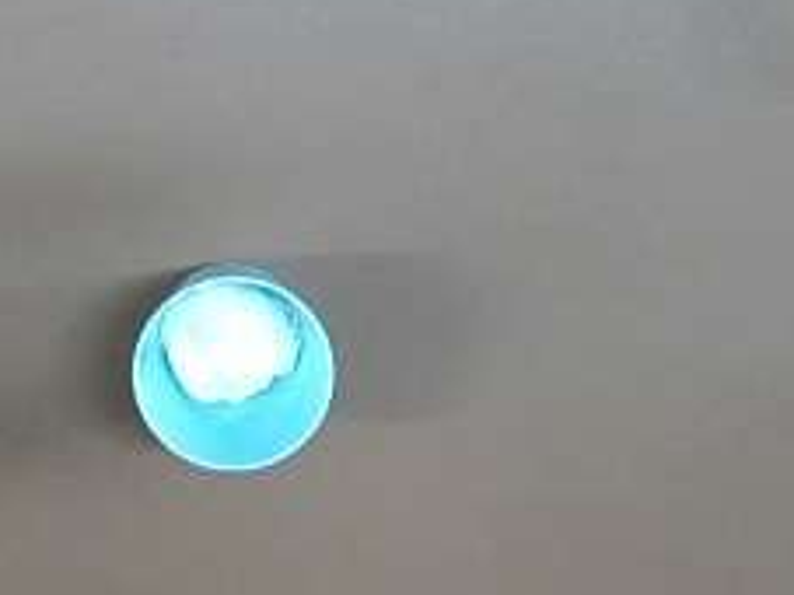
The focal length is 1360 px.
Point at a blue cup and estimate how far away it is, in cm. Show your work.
Location: (243, 435)
Edge pixels: (163, 443), (302, 305)
Size in pixels = sqrt((302 - 163)^2 + (443 - 305)^2) = 196 px
Real size ≈ 8.2 cm
Distance = focal length * real size / size in pixels = 1360 * 8.2 / 196 = 56.9 cm
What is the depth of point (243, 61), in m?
0.568
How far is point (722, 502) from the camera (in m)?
0.614
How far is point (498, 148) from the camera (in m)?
0.577
